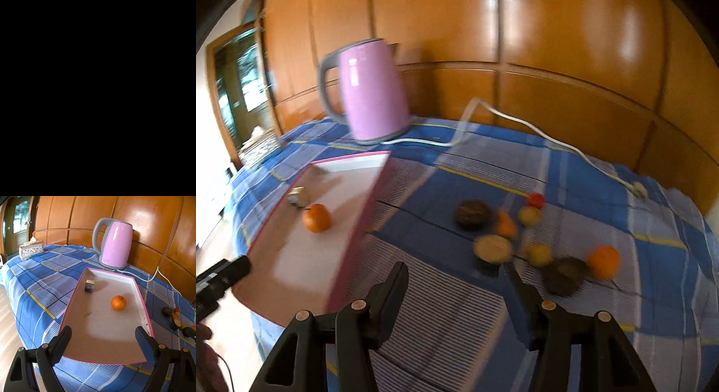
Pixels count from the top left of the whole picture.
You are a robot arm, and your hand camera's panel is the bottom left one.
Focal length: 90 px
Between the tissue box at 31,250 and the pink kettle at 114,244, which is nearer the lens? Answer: pink kettle
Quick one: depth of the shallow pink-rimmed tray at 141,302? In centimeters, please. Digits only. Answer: 24.0
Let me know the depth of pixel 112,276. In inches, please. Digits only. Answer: 13.5
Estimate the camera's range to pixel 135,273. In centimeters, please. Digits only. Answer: 44.1
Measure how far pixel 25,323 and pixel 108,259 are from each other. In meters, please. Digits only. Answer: 0.412
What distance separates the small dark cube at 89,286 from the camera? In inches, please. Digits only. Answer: 9.9
